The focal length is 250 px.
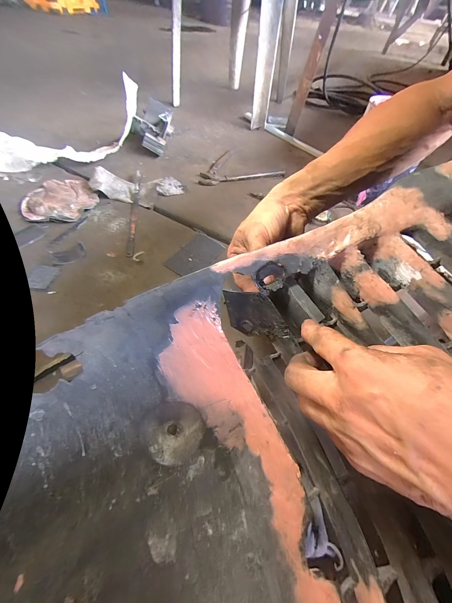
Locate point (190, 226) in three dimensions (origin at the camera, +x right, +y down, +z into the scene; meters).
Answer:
(-0.078, -0.166, 0.548)

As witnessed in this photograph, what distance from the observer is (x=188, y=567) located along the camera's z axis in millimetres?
214

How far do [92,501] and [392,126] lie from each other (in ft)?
1.65

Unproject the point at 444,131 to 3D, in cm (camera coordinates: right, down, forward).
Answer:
(25.4, -19.7, 28.7)

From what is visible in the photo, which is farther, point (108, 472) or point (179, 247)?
point (179, 247)

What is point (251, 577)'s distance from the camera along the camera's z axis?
7.88 inches

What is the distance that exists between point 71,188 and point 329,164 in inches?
21.96

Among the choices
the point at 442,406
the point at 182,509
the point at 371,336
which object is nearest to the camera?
the point at 442,406

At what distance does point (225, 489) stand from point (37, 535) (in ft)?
0.59

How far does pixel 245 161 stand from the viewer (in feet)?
2.46

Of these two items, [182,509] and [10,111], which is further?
[10,111]

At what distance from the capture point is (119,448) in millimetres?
248

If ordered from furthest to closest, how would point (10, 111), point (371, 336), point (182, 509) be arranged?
point (10, 111) > point (182, 509) > point (371, 336)

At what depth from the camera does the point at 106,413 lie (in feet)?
0.80

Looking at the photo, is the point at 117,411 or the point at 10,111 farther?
the point at 10,111

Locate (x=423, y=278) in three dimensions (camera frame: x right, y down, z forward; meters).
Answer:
(0.151, -0.018, 0.190)

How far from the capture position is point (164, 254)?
0.48 meters

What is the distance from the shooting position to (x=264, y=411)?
0.23m

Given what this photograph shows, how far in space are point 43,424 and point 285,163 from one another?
2.760ft

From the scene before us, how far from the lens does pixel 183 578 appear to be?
213 millimetres

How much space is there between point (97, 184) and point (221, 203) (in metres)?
0.28

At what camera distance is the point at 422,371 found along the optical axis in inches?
4.89

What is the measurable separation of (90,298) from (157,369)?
24.0 cm
